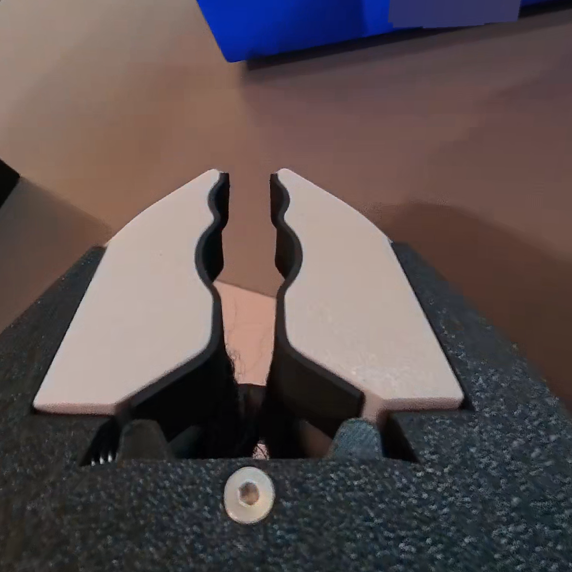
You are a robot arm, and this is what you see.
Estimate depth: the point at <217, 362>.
7.5 cm.
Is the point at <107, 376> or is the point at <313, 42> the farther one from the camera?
The point at <313, 42>.
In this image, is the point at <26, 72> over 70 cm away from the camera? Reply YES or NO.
NO.
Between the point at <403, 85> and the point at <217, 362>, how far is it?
21.7 cm.
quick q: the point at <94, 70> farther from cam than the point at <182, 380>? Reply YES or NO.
YES.
